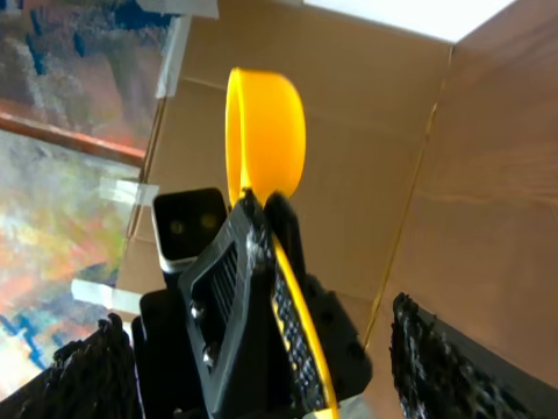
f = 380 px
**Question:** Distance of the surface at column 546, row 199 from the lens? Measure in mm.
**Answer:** about 474mm

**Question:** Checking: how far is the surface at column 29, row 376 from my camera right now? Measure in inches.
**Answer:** about 34.3in

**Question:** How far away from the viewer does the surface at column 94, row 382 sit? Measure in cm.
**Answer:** about 7.8cm

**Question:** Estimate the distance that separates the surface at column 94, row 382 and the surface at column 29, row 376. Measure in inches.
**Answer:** about 41.1in

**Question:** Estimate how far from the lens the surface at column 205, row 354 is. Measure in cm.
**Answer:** about 14.4cm

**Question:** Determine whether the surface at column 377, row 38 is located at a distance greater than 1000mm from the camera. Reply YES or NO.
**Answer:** NO

